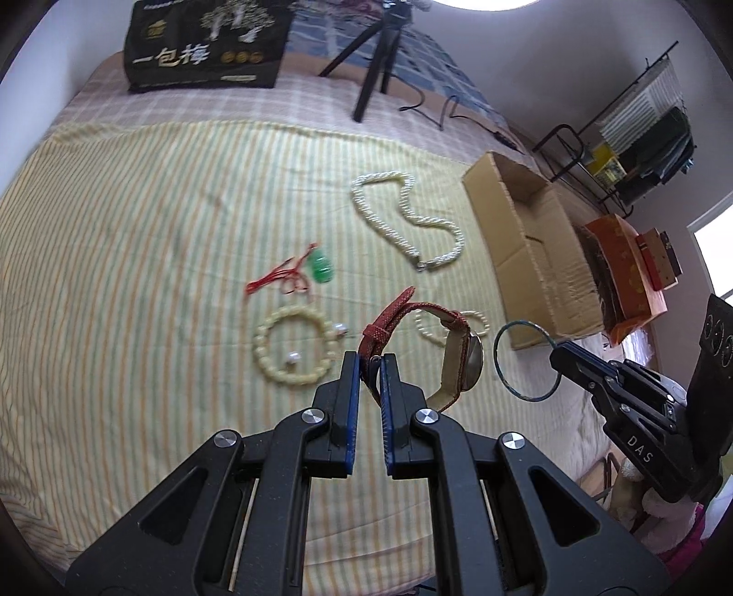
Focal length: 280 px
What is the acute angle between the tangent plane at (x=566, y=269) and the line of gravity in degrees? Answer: 12°
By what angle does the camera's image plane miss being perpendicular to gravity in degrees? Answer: 31°
